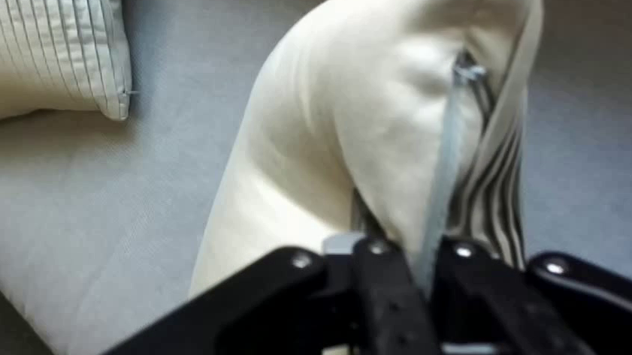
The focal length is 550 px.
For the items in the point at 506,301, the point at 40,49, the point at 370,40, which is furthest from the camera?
the point at 40,49

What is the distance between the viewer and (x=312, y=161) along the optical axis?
16.5 centimetres

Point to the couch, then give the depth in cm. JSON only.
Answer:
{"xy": [140, 227], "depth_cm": 57.5}

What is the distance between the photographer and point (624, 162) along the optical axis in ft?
1.345

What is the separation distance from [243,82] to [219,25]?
0.070 metres

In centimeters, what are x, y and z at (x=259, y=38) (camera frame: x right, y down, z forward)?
(-5.6, -13.8, 54.5)

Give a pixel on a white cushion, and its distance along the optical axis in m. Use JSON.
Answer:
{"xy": [365, 106], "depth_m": 0.141}

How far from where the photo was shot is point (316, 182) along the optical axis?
166 mm

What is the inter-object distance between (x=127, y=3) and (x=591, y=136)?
1.639 ft

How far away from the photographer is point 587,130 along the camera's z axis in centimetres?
42.1

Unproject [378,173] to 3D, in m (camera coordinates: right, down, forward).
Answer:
(0.015, -0.001, 0.140)

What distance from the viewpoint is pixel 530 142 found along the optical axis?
43.6 centimetres

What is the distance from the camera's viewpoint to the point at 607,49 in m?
0.422

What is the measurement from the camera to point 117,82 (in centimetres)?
57.8

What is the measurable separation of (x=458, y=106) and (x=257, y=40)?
44.2 cm

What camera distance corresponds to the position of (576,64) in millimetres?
429

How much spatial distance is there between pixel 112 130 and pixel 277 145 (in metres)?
0.496

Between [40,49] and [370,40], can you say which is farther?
[40,49]

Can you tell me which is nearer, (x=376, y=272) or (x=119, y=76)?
(x=376, y=272)
